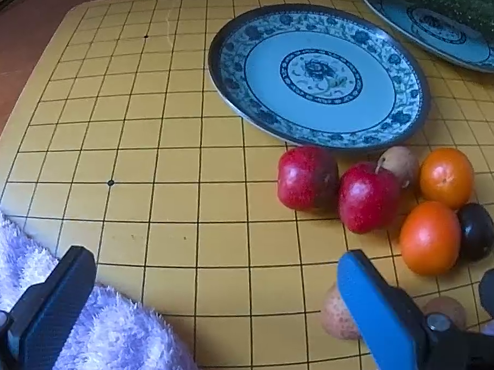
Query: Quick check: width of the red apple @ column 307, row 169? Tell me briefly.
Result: I'd say 2.7 centimeters.
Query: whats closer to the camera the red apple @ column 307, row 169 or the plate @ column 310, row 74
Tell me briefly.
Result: the red apple
